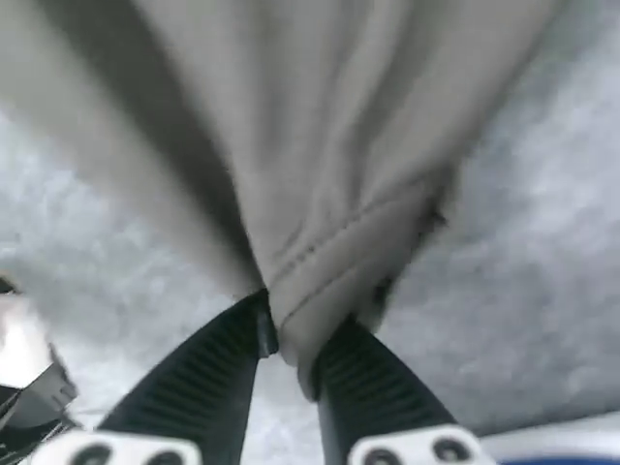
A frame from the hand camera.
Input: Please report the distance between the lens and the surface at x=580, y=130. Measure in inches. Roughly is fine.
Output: 4 inches.
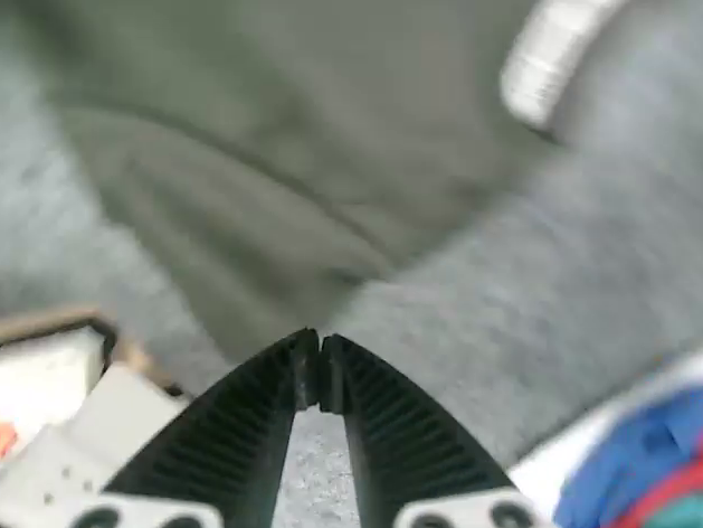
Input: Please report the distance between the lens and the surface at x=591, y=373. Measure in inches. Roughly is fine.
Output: 9 inches.
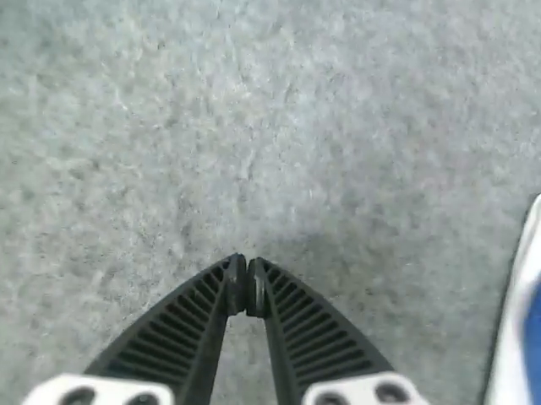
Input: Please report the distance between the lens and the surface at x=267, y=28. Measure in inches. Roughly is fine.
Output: 9 inches.
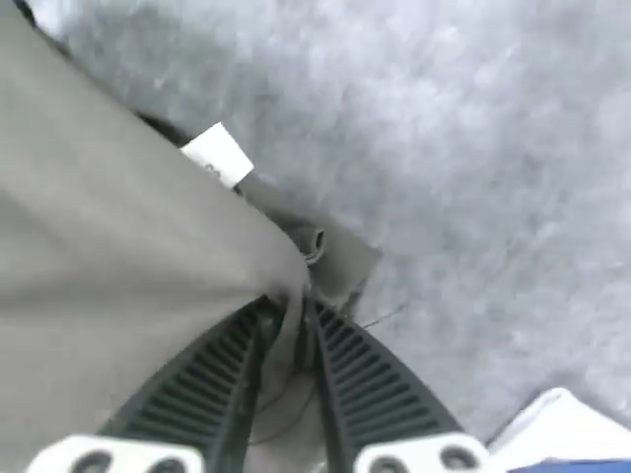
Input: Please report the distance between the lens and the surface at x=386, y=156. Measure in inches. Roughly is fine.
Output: 7 inches.
